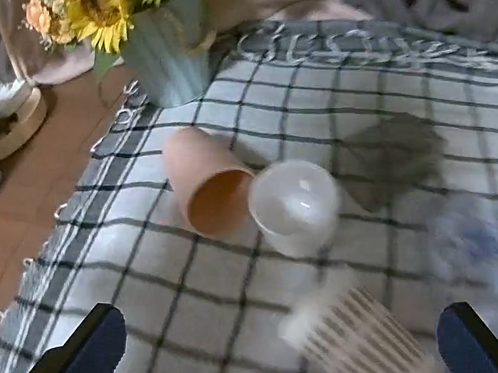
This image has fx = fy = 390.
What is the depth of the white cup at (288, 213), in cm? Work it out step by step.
Real size ≈ 6.8 cm
Opposite edges: (261, 231), (336, 183)
Apparent size = √((336 − 261)² + (231 − 183)²) = 89 px
Depth = focal length × real size ÷ apparent size = 390 × 6.8 ÷ 89 = 29.8 cm
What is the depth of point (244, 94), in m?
0.499
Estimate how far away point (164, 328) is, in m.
0.298
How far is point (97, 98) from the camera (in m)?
0.564
